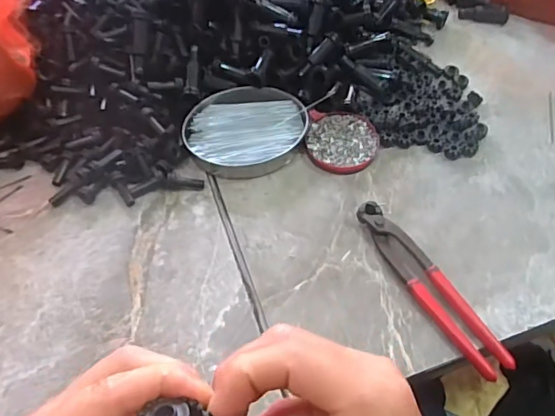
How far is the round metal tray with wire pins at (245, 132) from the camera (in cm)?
56.4
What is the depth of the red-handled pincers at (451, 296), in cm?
48.2
